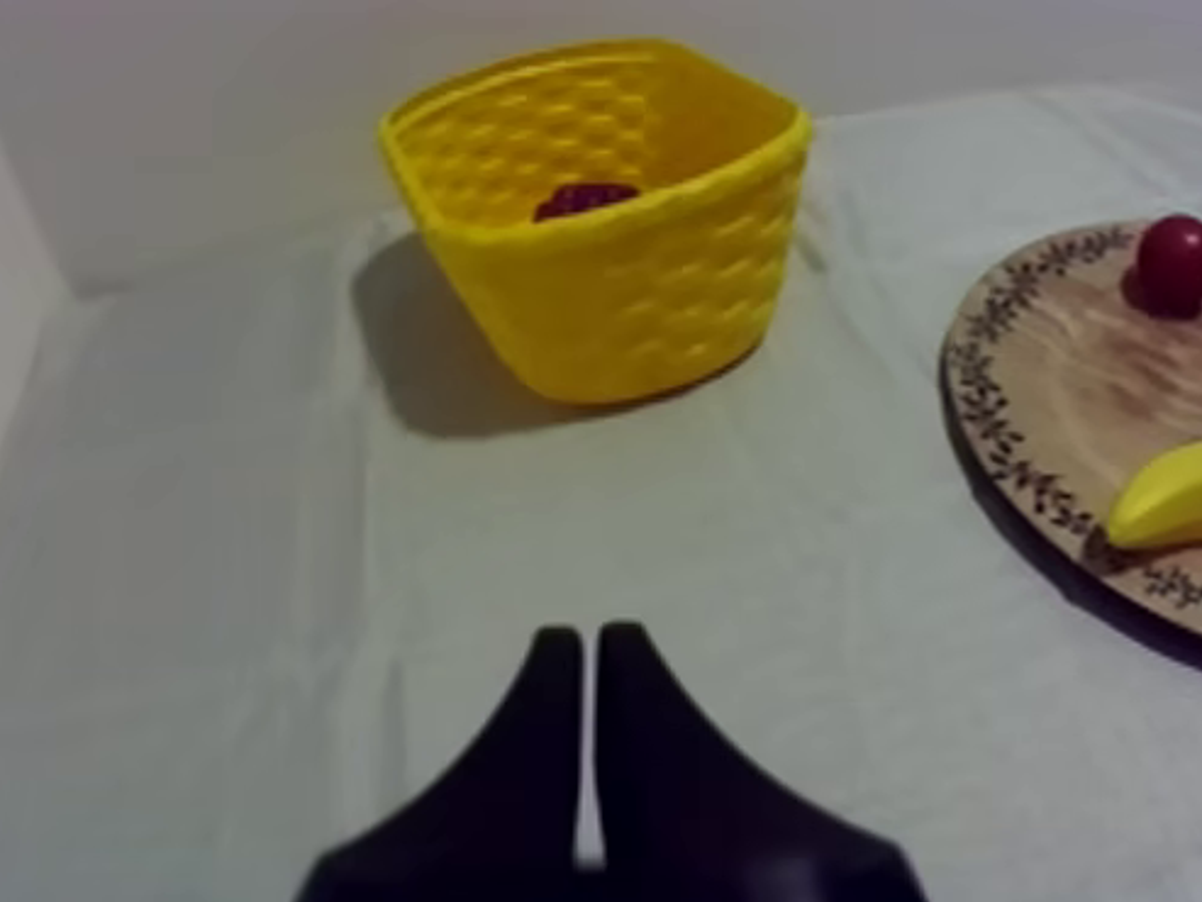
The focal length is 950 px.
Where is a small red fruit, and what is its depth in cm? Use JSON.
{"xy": [1181, 252], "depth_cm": 41.3}
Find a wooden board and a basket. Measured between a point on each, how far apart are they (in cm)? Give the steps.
Wooden board: pixel (1088, 383), depth ≈ 40.9 cm
Basket: pixel (618, 293), depth ≈ 40.2 cm
Gap across the image ≈ 23.6 cm
Depth gap = 40.9 - 40.2 = 0.7 cm
Total distance = √(gap across the image² + depth gap²) = √(23.6² + 0.7²) = 23.6 cm
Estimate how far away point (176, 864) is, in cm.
31.1
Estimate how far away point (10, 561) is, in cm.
46.2
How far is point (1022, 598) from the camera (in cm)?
33.2
